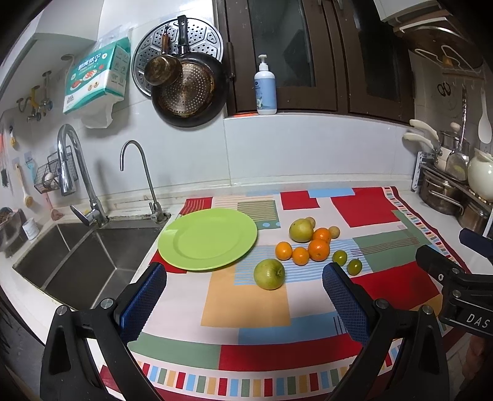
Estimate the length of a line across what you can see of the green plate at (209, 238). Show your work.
Actual span ≈ 21.8 cm
Edge pixels: (158, 249), (257, 229)
Apparent span = √((257 − 158)² + (249 − 229)²) = 101 px
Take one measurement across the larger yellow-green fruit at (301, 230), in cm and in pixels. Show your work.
Actual span ≈ 4.9 cm
Edge pixels: (289, 230), (313, 230)
Apparent span = 313 − 289 = 24 px
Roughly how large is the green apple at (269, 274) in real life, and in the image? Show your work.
Actual span ≈ 5.0 cm
Edge pixels: (253, 274), (285, 274)
Apparent span = 285 − 253 = 32 px
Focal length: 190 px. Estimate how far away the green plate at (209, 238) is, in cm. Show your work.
Depth = focal length × actual span / apparent span = 190 × 21.8 / 101 = 41.0 cm
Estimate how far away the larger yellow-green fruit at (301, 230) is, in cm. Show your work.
Depth = focal length × actual span / apparent span = 190 × 4.9 / 24 = 38.8 cm
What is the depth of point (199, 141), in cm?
52.8
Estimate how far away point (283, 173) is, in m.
0.570
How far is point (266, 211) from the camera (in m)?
0.508
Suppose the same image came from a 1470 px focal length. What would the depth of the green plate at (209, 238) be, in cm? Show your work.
Depth = focal length × actual span / apparent span = 1470 × 21.8 / 101 = 317.3 cm
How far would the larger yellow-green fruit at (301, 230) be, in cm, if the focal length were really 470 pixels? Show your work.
Depth = focal length × actual span / apparent span = 470 × 4.9 / 24 = 96.0 cm
